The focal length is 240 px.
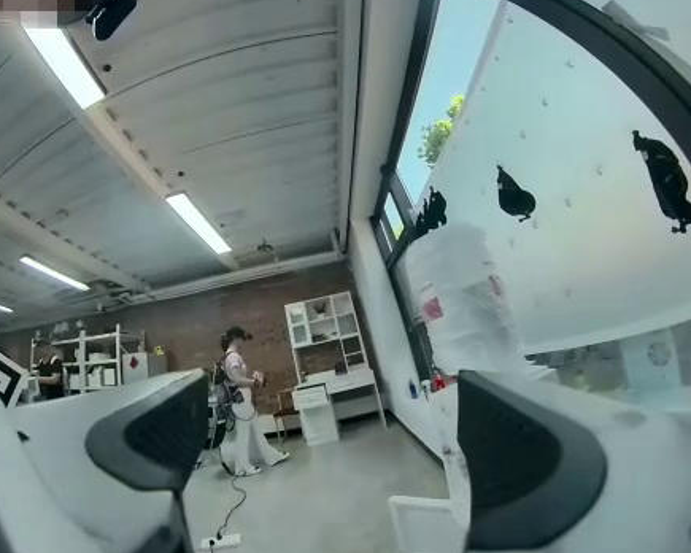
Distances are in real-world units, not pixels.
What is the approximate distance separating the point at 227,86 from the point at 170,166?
100.5 cm

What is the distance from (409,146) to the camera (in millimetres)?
1833

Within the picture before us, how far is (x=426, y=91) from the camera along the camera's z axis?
1.321 m

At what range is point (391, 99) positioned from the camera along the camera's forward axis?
1.536 metres

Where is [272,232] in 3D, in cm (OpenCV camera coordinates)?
(-110.6, -66.1, 348.0)

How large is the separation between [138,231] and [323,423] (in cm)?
346.7

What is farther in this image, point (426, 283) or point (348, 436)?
point (348, 436)

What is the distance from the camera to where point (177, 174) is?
193.5 centimetres

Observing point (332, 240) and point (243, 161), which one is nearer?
point (243, 161)

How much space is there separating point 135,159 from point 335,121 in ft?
6.165

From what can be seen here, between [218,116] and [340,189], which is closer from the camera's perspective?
[218,116]

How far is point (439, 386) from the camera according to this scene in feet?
7.306

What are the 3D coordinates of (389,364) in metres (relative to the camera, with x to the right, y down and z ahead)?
(0.538, 1.057, 2.793)

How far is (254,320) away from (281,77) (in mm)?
3455

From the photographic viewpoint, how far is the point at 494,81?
0.786m

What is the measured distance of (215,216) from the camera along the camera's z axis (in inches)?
107.94

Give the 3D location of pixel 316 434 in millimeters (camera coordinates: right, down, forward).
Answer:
(-337, 2037, 2781)

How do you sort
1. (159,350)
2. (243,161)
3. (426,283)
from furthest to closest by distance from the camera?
(159,350) → (243,161) → (426,283)

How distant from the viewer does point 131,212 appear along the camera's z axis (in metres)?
2.114

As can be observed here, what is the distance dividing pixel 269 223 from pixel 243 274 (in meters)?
1.167

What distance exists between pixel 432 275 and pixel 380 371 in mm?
3137

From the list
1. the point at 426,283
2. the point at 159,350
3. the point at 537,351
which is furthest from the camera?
the point at 159,350

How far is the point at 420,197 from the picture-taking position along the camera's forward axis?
6.021 feet
